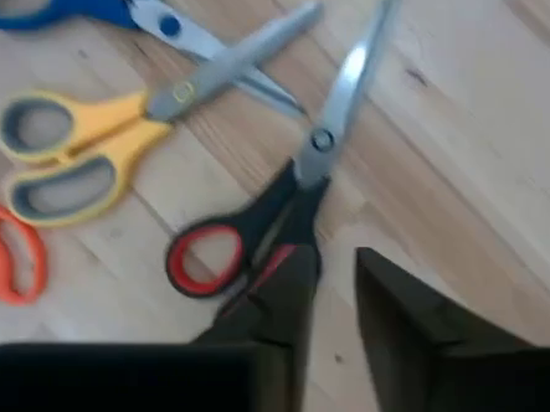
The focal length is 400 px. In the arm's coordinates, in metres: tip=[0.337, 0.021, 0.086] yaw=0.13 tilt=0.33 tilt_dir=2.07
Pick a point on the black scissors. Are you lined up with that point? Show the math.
Black scissors: at (294, 190)
Where the gripper would land: (341, 220)
Offset right in the picture: about -0.024 m
Offset up in the picture: about 0.016 m
Picture right, in the arm's axes = (cos(yaw), sin(yaw)) = (cos(0.13), sin(0.13)) = (0.992, 0.130)
Picture up, in the arm's axes = (-sin(yaw), cos(yaw)) = (-0.130, 0.992)
Move = offset right * picture right + offset up * picture up = -0.024 * (0.992, 0.130) + 0.016 * (-0.130, 0.992) = (-0.026, 0.013) m
Target = tip + move = (0.337, 0.021) + (-0.026, 0.013) = (0.311, 0.034) m
Distance to move = sqrt((-0.026)^2 + 0.013^2) = 0.029 m
Lined up (within 0.02 m)? 0.029 >= 0.02, so no
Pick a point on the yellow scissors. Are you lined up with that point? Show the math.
Yellow scissors: at (118, 125)
Where the gripper would land: (341, 220)
Offset right in the picture: about -0.117 m
Offset up in the picture: about 0.050 m
Picture right, in the arm's axes = (cos(yaw), sin(yaw)) = (cos(0.13), sin(0.13)) = (0.992, 0.130)
Picture up, in the arm's axes = (-sin(yaw), cos(yaw)) = (-0.130, 0.992)
Move = offset right * picture right + offset up * picture up = -0.117 * (0.992, 0.130) + 0.050 * (-0.130, 0.992) = (-0.123, 0.034) m
Target = tip + move = (0.337, 0.021) + (-0.123, 0.034) = (0.214, 0.055) m
Distance to move = sqrt((-0.123)^2 + 0.034^2) = 0.128 m
Lined up (within 0.02 m)? 0.128 >= 0.02, so no
